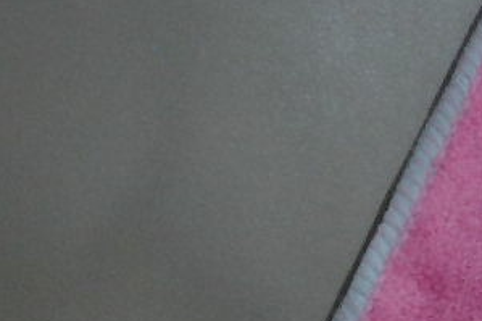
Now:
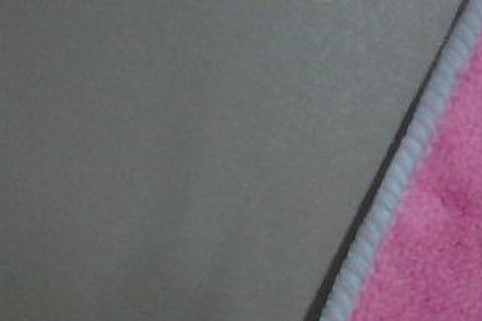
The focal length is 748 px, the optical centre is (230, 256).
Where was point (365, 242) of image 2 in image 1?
out of view
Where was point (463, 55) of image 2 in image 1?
[438, 144]
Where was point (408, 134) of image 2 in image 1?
[384, 222]
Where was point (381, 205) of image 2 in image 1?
[356, 291]
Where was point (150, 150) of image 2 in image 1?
[136, 244]
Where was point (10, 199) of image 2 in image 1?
[0, 294]
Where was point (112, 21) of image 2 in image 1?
[100, 122]
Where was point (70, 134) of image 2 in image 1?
[58, 231]
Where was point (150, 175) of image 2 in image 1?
[136, 267]
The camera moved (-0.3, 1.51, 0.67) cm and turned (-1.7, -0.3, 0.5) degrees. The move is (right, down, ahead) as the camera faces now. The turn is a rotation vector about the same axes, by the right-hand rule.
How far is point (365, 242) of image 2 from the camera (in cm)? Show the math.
Match in image 1: out of view, so can't triangulate
Estimated depth: about 17.8 cm
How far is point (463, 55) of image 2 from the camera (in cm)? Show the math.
Match in image 1: (438, 144)
Lens distortion: small
Without the rotation = (438, 144) rotated by (1.7, 0.3, -0.5) degrees = (442, 119)
Disparity in y = 119 - 55 = 64 px
Pixels from centre = 119 - 256 = -137 px
Depth = (focal length * move down - pixels from centre * move ahead) / disparity = (748 * 1.51 - (-137) * 0.67) / 64 = (1129.48 - (-91.79)) / 64 = 1221.27 / 64 = 19.1 cm
